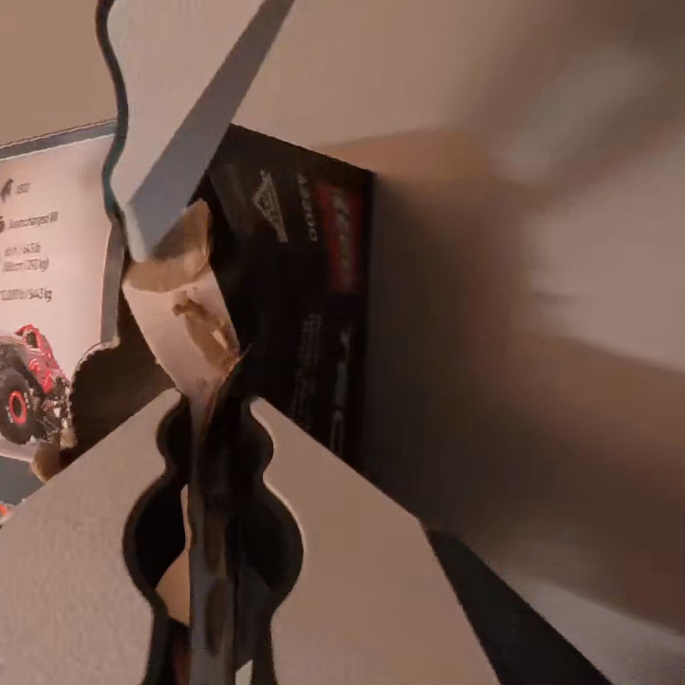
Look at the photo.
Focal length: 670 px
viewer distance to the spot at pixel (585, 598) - 19 centimeters
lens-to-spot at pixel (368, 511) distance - 10 centimeters
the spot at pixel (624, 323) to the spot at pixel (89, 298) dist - 13 centimeters
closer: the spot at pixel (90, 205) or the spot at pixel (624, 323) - the spot at pixel (90, 205)
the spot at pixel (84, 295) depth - 14 centimeters
